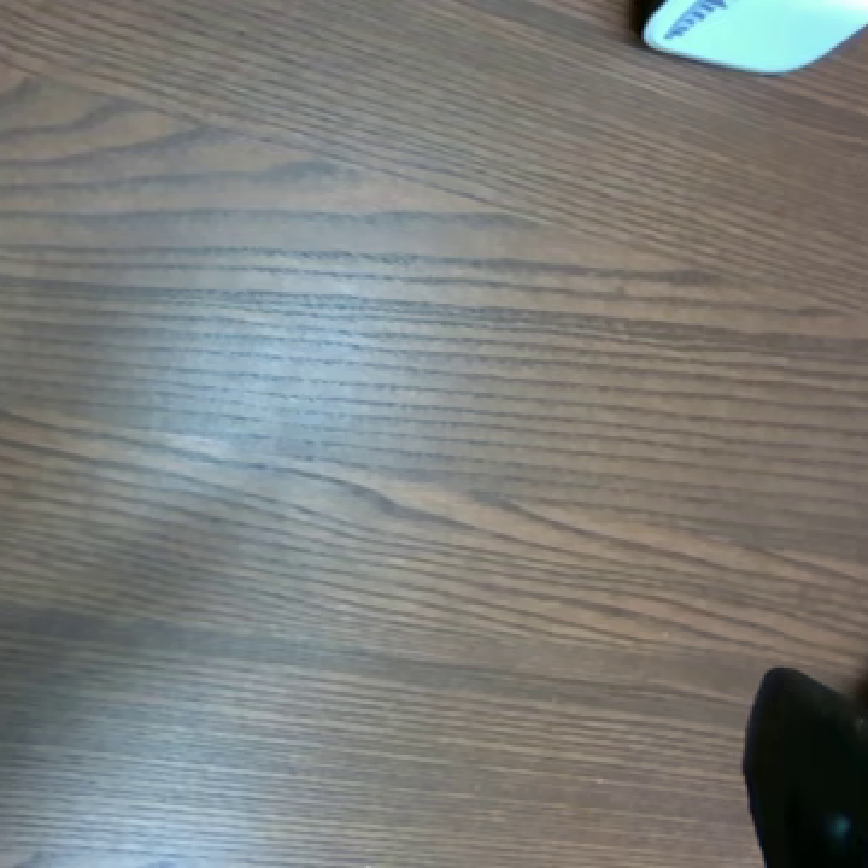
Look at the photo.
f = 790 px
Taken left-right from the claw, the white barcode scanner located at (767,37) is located 19 cm to the right.
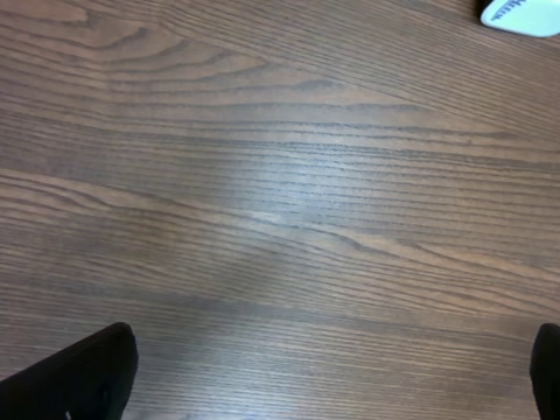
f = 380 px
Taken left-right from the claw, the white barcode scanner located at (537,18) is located 18 cm to the right.
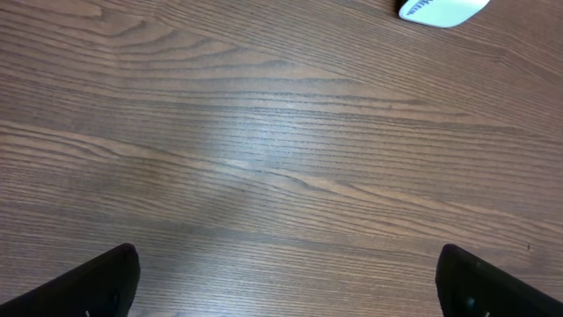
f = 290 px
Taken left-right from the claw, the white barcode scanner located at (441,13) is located 18 cm to the right.
